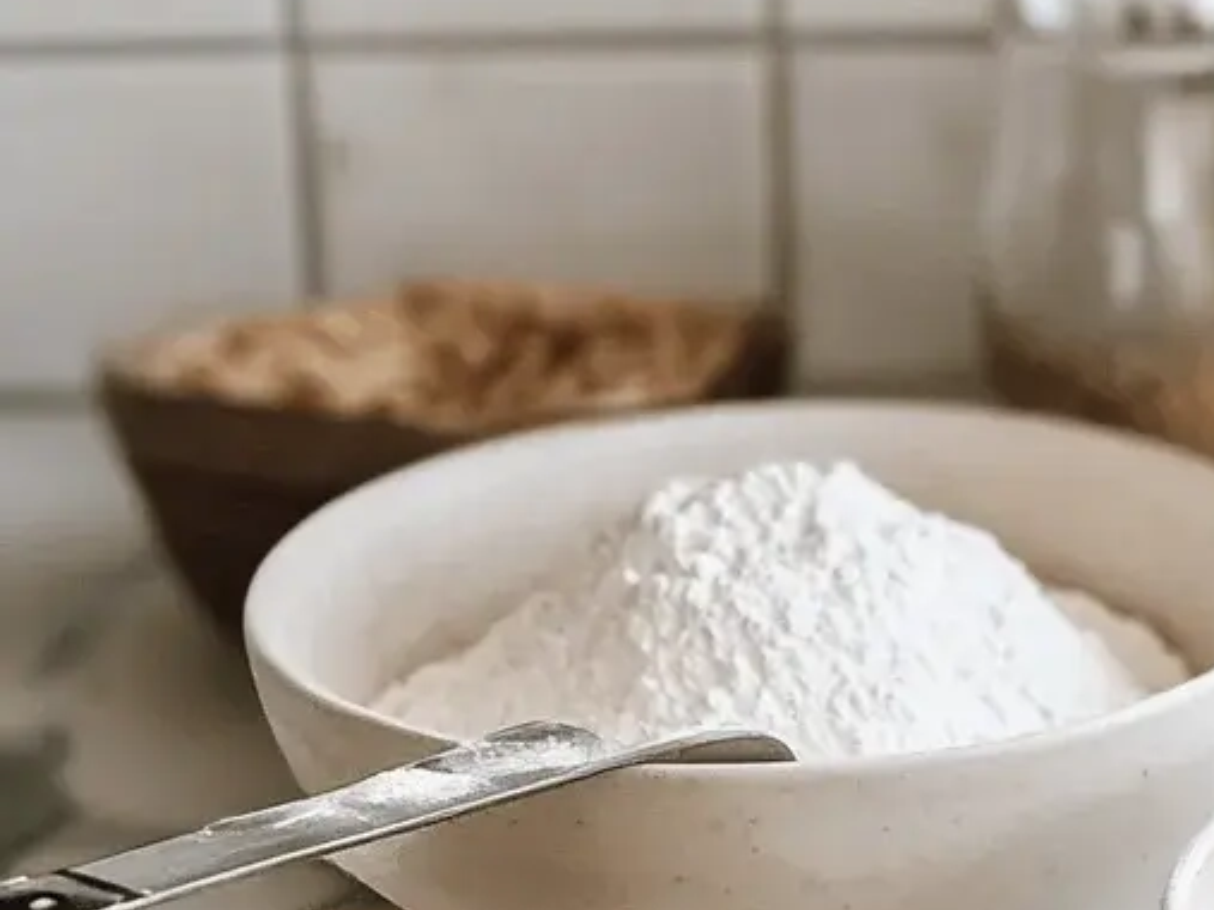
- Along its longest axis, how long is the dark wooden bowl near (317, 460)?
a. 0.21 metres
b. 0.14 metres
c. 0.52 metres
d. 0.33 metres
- b.
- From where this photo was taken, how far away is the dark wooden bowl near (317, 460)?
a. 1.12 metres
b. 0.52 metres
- a.
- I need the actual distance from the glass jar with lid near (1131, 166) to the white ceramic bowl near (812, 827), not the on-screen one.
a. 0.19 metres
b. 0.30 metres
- b.
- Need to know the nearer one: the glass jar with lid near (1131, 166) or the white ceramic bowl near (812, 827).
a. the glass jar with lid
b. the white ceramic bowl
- b.
